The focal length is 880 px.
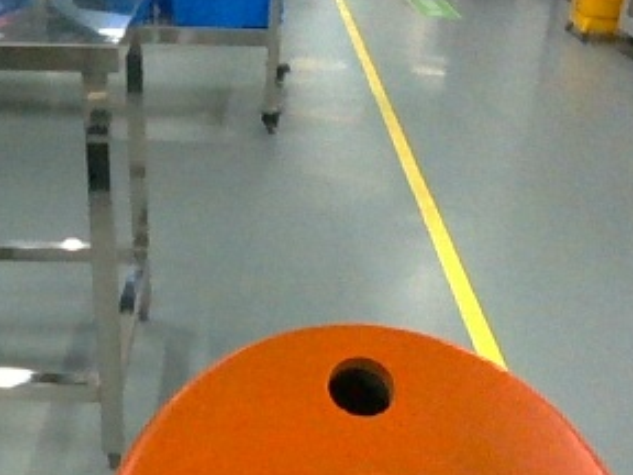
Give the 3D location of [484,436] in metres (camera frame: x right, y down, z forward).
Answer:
(0.013, 0.016, 0.069)

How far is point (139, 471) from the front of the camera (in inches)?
2.59

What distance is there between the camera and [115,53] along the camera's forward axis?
1278 millimetres

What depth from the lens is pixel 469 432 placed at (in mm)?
69

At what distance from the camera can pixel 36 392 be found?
1.506m

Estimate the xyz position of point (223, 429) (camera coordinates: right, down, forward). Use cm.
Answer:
(-0.7, 1.5, 6.8)

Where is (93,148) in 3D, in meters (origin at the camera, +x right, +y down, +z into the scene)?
(-0.335, -0.133, 1.322)

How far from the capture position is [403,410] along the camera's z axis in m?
0.070

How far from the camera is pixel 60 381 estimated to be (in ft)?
4.983

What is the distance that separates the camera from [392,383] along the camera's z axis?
7.1 cm

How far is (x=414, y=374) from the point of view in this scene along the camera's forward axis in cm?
7.1

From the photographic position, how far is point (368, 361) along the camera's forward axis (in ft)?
0.234
